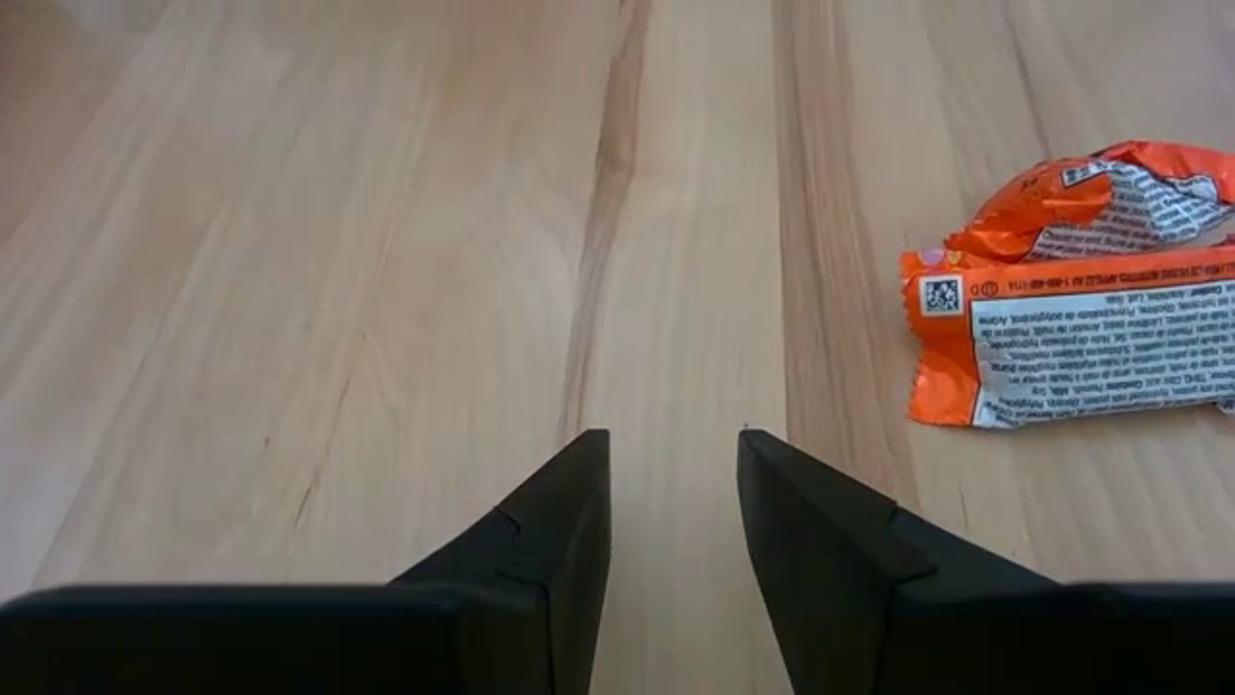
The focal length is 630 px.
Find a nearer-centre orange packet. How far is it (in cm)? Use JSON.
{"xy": [1070, 309], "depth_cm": 12.2}
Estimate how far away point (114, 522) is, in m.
0.120
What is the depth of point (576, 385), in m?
0.135
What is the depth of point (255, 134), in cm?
16.8
